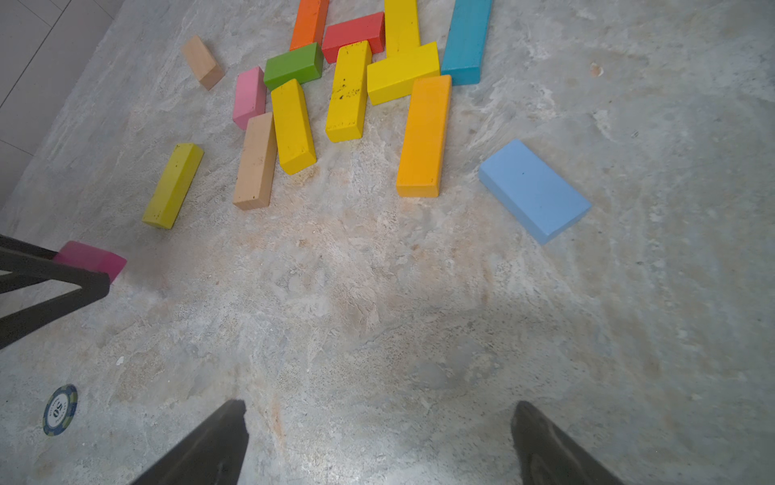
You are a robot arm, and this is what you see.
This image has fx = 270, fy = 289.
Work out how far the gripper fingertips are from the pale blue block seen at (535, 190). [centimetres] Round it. 15 cm
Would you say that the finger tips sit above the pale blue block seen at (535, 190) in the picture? no
